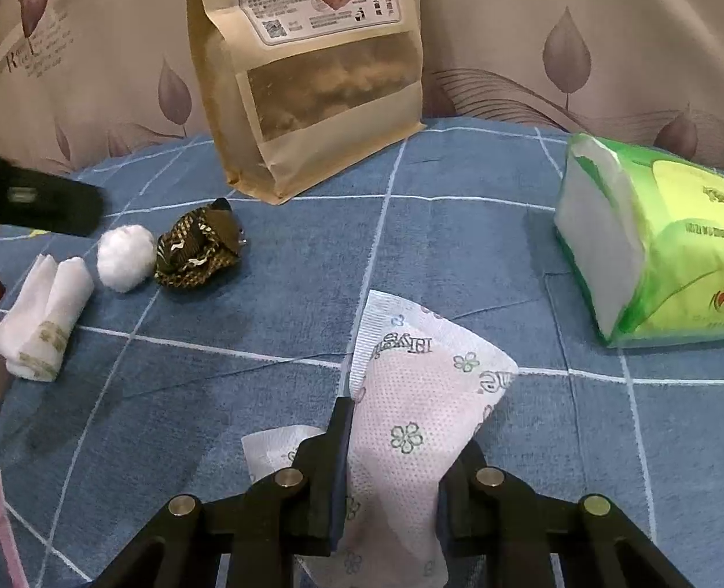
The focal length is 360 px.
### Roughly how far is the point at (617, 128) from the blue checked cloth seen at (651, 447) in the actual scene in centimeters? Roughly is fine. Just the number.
35

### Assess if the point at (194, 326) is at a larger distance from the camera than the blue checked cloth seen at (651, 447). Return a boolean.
True

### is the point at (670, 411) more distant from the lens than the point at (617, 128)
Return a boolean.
False

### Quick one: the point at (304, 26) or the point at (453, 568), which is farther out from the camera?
point at (304, 26)

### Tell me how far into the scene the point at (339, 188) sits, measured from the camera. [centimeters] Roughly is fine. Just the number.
24

